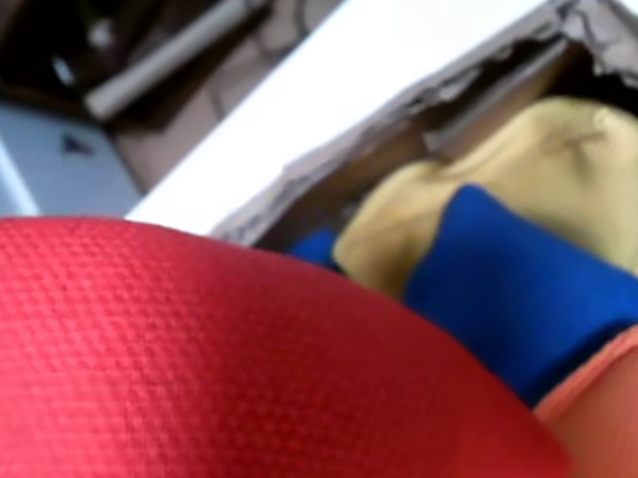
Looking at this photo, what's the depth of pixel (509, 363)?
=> about 11.5 cm
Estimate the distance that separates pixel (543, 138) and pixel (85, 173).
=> about 70.6 cm
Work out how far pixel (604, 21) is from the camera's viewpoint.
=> about 9.7 cm
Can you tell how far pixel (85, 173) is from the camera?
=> about 73.5 cm
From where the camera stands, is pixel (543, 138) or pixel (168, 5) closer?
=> pixel (543, 138)
